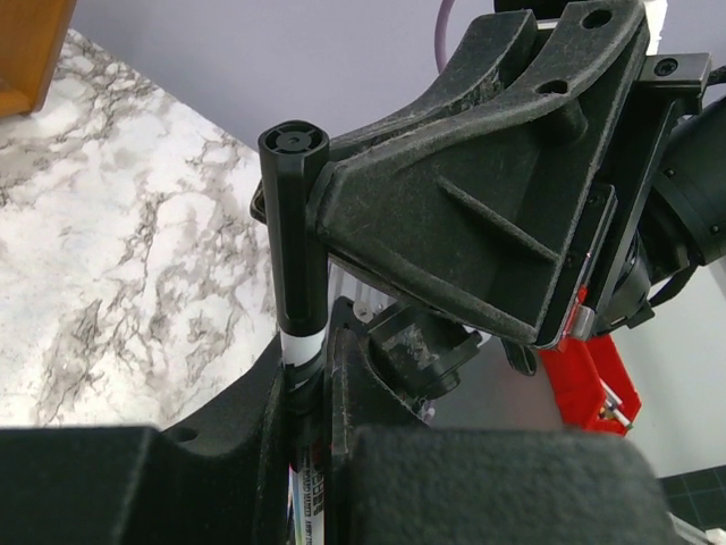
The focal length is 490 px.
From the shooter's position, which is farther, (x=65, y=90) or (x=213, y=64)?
(x=213, y=64)

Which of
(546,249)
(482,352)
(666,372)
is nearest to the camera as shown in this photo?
(546,249)

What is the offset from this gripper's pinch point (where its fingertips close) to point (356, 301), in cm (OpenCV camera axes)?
(0.7, 1.4, 43.9)

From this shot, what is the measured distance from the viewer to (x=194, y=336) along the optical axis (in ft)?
1.394

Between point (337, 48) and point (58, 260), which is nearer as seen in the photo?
point (58, 260)

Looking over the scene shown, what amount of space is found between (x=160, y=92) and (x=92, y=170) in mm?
164

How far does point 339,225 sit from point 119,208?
420 millimetres

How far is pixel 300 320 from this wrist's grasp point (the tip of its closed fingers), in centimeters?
5.2

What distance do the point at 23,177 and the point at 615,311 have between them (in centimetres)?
44.3

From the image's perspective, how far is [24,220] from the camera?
1.236 feet

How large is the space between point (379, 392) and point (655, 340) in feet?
8.339

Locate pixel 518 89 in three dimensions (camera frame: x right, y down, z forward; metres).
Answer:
(0.041, -0.048, 0.132)

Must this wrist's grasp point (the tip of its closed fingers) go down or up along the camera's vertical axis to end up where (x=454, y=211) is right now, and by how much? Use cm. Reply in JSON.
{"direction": "up", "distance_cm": 3.5}

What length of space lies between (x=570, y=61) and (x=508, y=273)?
59mm

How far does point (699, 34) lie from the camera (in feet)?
1.763

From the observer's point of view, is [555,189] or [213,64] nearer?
[555,189]

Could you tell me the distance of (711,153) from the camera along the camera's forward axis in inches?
7.79

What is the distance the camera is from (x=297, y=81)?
598 mm

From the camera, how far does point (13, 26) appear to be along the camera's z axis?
0.377 meters

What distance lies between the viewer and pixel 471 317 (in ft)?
0.394

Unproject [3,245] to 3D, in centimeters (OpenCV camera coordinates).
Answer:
(-27.2, -2.0, 35.6)

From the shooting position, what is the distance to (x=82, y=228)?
1.334 ft

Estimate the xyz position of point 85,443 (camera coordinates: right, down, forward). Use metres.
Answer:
(-0.019, 0.012, 0.032)

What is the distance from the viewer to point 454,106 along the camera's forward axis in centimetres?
13.2

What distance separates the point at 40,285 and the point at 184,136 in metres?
0.254

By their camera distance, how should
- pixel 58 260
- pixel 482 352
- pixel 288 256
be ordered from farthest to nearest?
pixel 482 352 → pixel 58 260 → pixel 288 256

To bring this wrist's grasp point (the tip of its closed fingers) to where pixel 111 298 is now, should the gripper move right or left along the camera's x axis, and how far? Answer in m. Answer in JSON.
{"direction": "left", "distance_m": 0.191}
